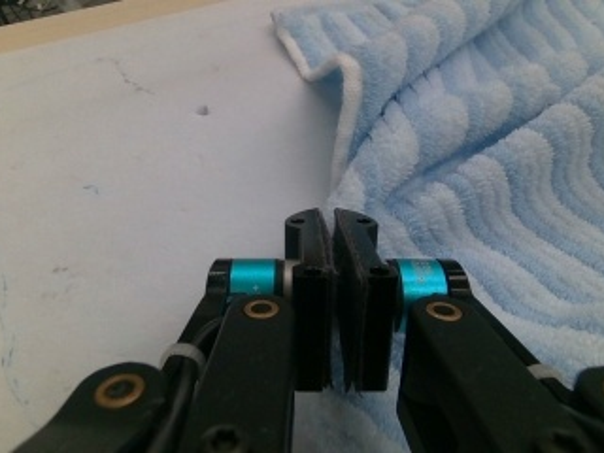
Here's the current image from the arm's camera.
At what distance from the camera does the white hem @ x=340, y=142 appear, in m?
0.146m
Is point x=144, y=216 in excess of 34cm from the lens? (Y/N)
N
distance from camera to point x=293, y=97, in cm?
18.9cm
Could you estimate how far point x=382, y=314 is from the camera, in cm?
7.8cm
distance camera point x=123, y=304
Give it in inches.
4.8in
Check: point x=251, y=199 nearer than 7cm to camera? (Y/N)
N
